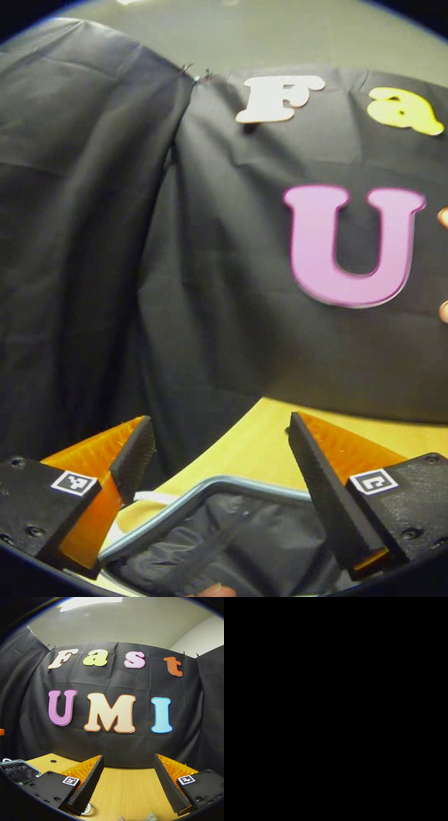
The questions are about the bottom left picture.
How far off is the surface at (207, 706) from the surface at (67, 721)? Answer in millimetres. approx. 1235 mm
Say the depth of the surface at (46, 731). Answer in millimetres. approx. 704 mm
distance from camera to the surface at (88, 697)? Answer in millimetres. approx. 727 mm
Estimate the distance that separates the surface at (179, 675) and the surface at (118, 752). Answer in millimetres. approx. 935 mm
What is the Euclidean distance between the surface at (46, 731) and the surface at (88, 697)? Answer in millimetres. approx. 501 mm
From the camera, how far is the surface at (207, 706)? Answer in millimetres. approx. 615 mm
What's the distance from my viewpoint to the surface at (85, 645)? Answer in millimetres. approx. 879 mm
